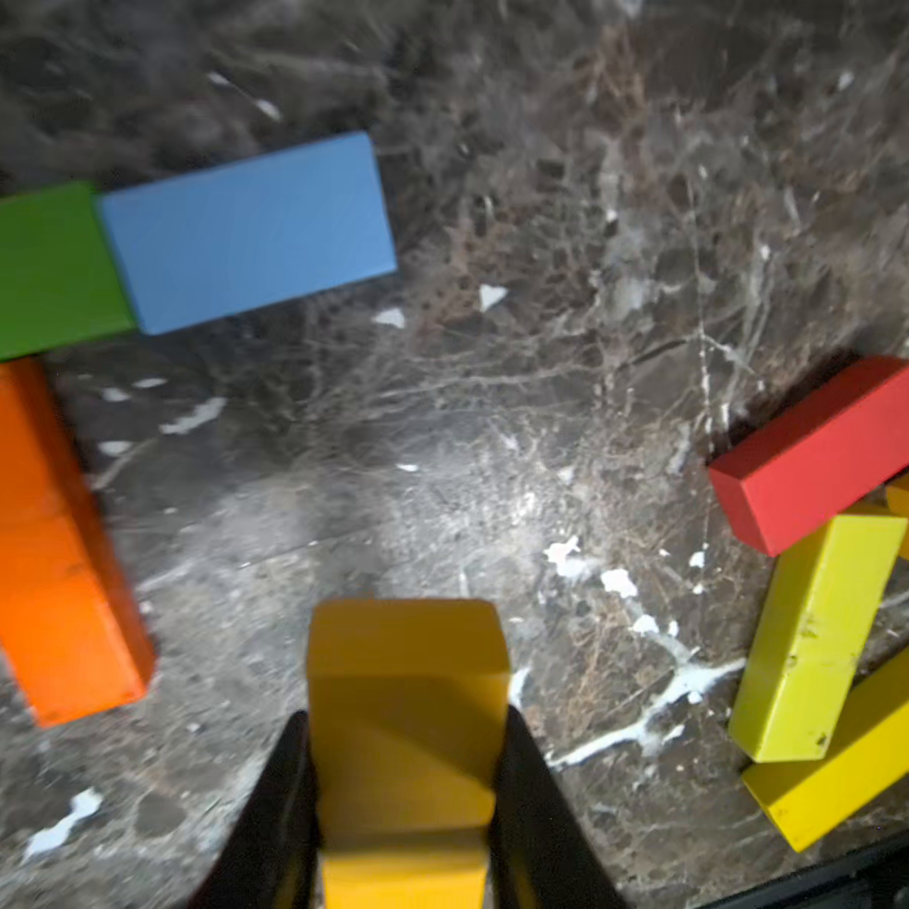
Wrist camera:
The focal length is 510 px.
What's the biggest dimension of the long yellow block at [831, 573]?

91 millimetres.

From end to end, how long is the blue block at [245, 235]?

60 millimetres.

